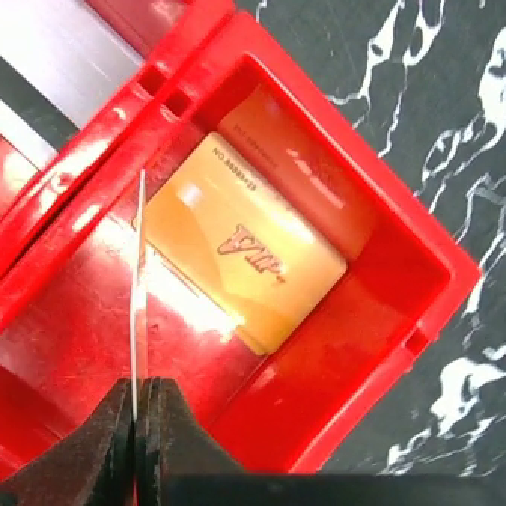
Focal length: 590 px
Query: From end to end, how long is the gold credit card @ [223, 226]?
Result: 8.6 cm
Query: How wide should I open the fingers to get around the gold credit card @ [223, 226]?
Result: 5.3 cm
Query: Report the depth value at the gold credit card @ [223, 226].
Result: 25.4 cm
